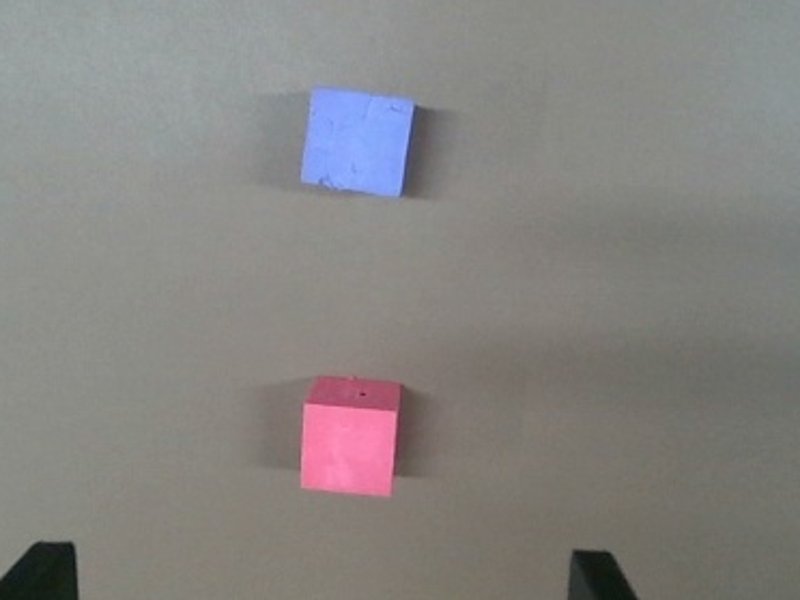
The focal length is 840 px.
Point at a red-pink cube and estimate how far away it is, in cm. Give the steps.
Position in the image: (351, 437)
Opposite edges: (346, 492), (353, 378)
Size in pixels = √((353 - 346)² + (492 - 378)²) = 114 px
True size ≈ 7.8 cm
Distance from the camera = focal length × true size / size in pixels = 840 × 7.8 / 114 = 57.5 cm
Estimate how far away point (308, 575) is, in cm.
62.1
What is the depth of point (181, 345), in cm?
59.3
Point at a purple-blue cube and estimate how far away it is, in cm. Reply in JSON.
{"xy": [360, 143], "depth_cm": 50.2}
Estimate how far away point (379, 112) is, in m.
0.498
